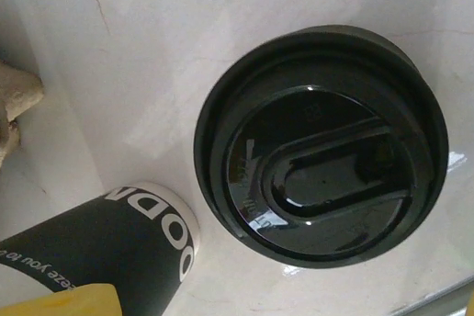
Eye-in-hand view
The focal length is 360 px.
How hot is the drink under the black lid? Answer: I can't tell from the photo whether there is a drink inside or how hot it is.
How far does the hand need to go straight ahead to be even with the lid seen at [321, 169]? A rough figure will do. Spell it out. Answer: Three centimetres
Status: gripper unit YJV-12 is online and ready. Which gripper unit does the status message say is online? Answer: Unit YJV-12
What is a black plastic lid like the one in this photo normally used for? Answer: It is normally used to cover a takeaway cup and help stop drinks from spilling.
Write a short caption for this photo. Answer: Black lid beside a printed container
Compute the x-y correction (end-effector frame, no approach) needed to point the gripper at the lid seen at [321, 169]. A rough figure will do. Spell it out. Answer: One centimetre to the right, two centimetres up
How far are you from the cup seen at [105, 261]? Measure from the fingertips. A rough figure will do. Spell it out. Answer: Nine centimetres
